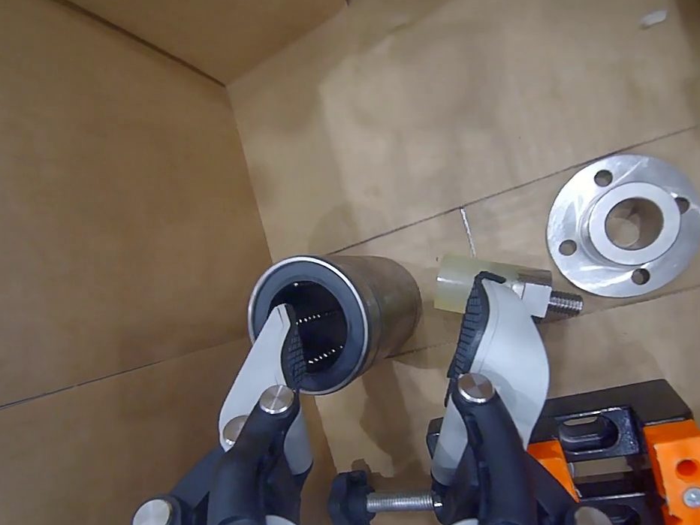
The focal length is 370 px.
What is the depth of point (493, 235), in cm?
16.6
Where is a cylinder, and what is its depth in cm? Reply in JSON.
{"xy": [357, 309], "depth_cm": 12.4}
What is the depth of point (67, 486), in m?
0.102
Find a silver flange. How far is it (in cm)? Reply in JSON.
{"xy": [624, 229], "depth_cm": 14.6}
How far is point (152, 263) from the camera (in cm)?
14.4
